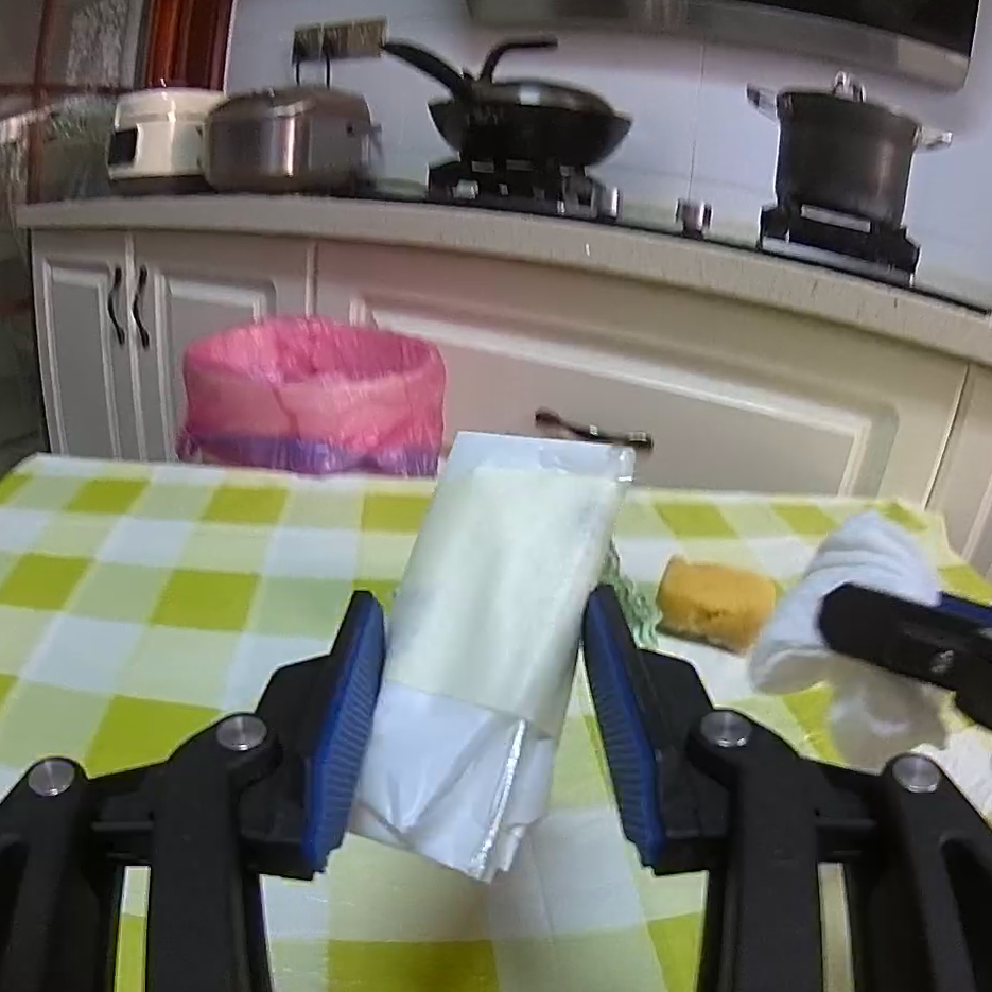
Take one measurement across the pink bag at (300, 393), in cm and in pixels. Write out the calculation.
Real size ≈ 23.4 cm
Endpoints: (181, 388), (446, 401)
Apparent size = sqrt((446 - 181)^2 + (401 - 388)^2) = 265 px
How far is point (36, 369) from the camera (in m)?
1.273
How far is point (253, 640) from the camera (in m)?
0.317
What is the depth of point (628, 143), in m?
1.086
